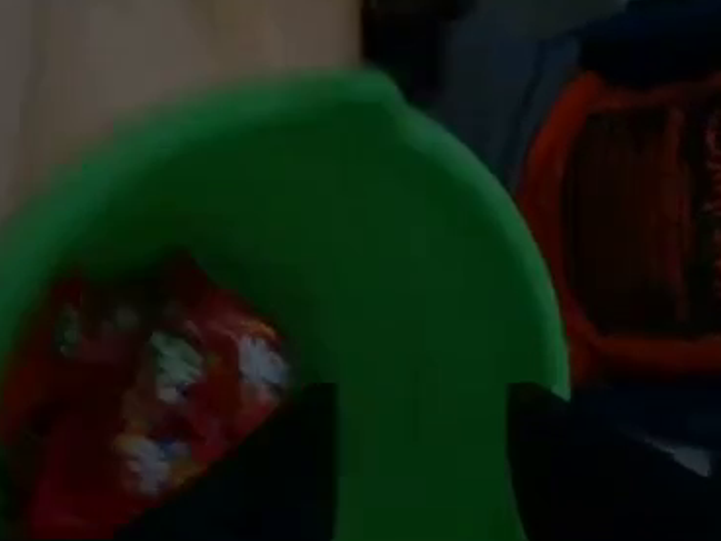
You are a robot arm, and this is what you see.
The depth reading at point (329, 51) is 30.8 centimeters.
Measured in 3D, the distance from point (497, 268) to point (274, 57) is 16.1 centimeters.
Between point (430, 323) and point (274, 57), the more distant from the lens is point (274, 57).
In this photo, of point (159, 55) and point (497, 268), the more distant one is point (159, 55).
